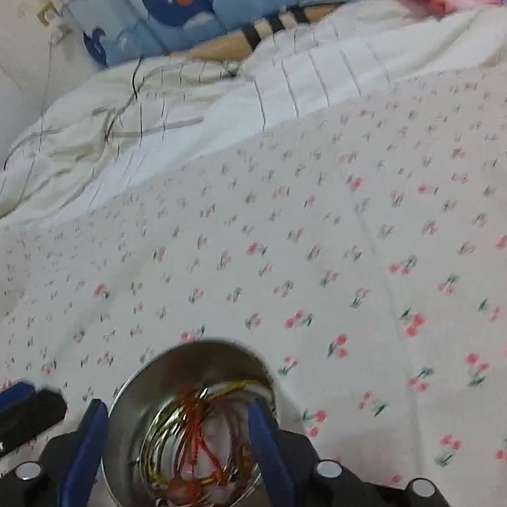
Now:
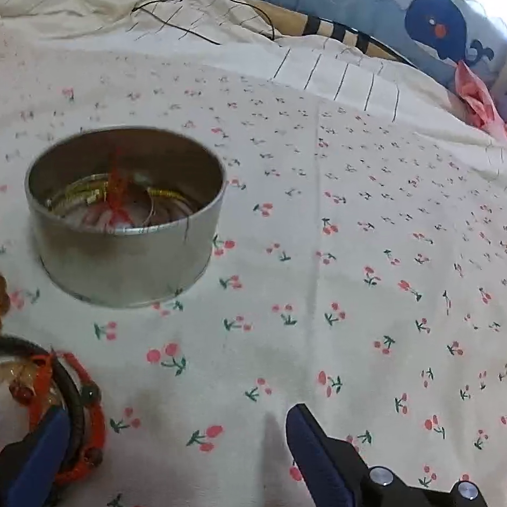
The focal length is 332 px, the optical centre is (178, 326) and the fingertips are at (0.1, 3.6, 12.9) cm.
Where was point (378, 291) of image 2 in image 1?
[490, 386]
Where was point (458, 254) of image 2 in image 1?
out of view
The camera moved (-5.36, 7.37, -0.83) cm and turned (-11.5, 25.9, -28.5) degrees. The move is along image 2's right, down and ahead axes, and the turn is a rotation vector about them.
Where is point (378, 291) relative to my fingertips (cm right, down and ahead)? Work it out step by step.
In image 1: (490, 386)
Lens distortion: too large to triangulate
Estimated depth ≈ 16.8 cm
Right of the camera ≈ 11.7 cm
Down from the camera ≈ -2.0 cm
Offset = (right, down, depth) - fingertips = (11.7, -2.0, 16.8) - (0.1, 3.6, 12.9) = (11.6, -5.6, 3.9) cm
Is that point where the fingertips would close? no
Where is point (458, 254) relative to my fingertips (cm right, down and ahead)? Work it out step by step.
In image 1: out of view, so can't triangulate
Estimated depth ≈ 19.8 cm
Right of the camera ≈ 23.5 cm
Down from the camera ≈ -6.0 cm
Offset = (right, down, depth) - fingertips = (23.5, -6.0, 19.8) - (0.1, 3.6, 12.9) = (23.4, -9.6, 6.9) cm
Is that point where the fingertips would close? no
